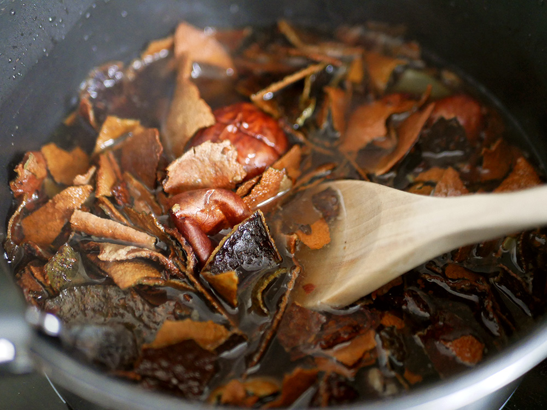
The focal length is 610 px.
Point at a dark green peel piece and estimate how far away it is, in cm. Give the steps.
Position in the image: (245, 248)
Endpoints: (203, 270), (270, 235)
Size in pixels = √((270 - 203)² + (270 - 235)²) = 76 px
Actual size ≈ 2.4 cm
Distance = focal length · actual size / size in pixels = 610 · 2.4 / 76 = 19.3 cm
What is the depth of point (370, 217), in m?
0.196
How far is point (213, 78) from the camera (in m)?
0.262
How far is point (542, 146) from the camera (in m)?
0.237
